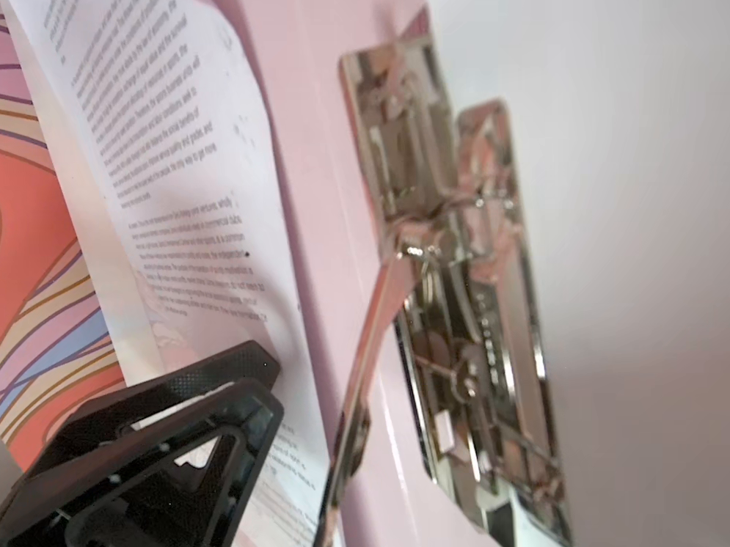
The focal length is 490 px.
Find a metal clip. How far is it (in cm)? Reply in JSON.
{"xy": [444, 190], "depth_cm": 8.4}
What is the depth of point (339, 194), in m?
0.111
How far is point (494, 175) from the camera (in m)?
0.077
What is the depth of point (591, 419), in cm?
7.9
